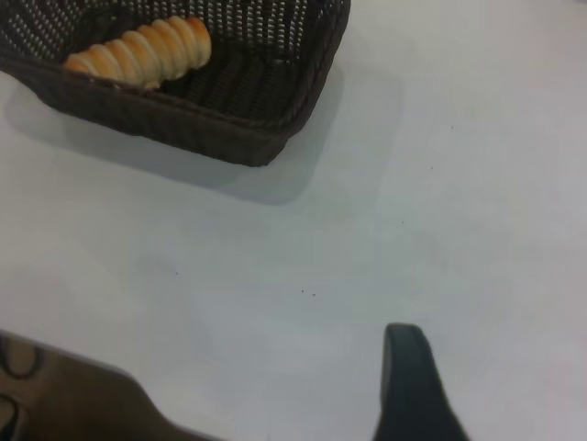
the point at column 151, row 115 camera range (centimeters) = 46.1
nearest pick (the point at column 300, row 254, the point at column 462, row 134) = point at column 300, row 254
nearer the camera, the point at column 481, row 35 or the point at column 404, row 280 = point at column 404, row 280
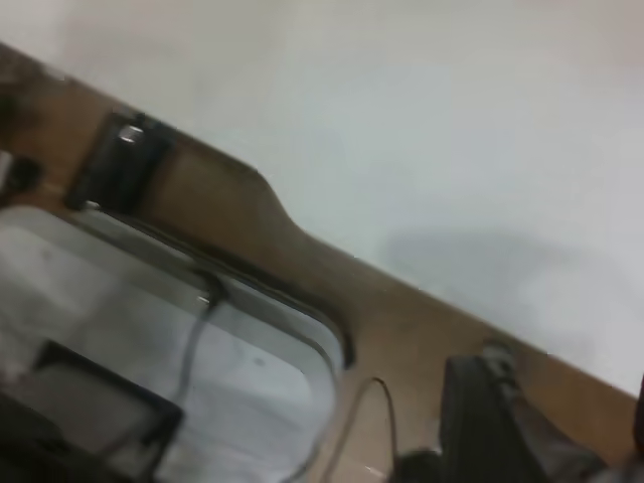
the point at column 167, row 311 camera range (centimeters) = 47.7
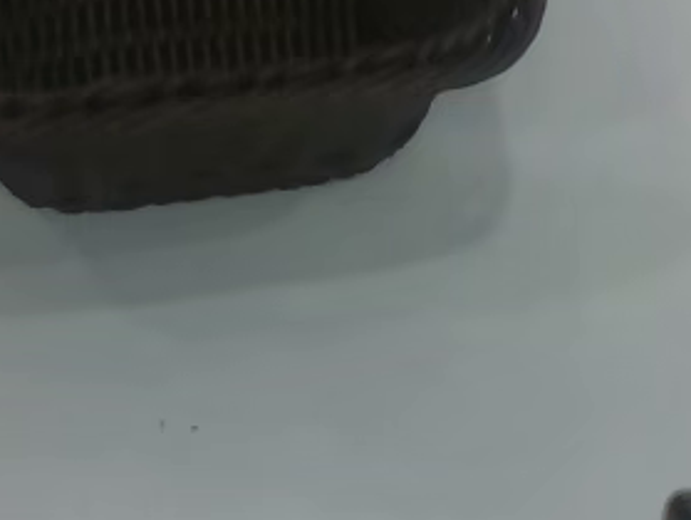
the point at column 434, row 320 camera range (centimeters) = 48.3
